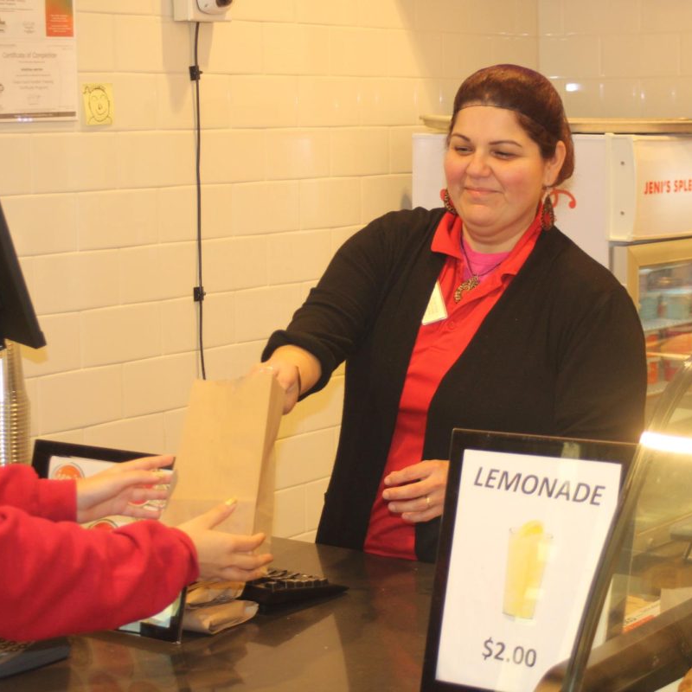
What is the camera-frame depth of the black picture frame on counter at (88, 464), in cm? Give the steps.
Opposite edges: (74, 443), (177, 641)
Real size parallel to the image plane: about 35.6 cm
Size in pixels = sqrt((177 - 74)^2 + (641 - 443)^2) = 223 px
Focal length: about 1220 px
Distance from the camera = focal length * real size / size in pixels = 1220 * 35.6 / 223 = 194.8 cm
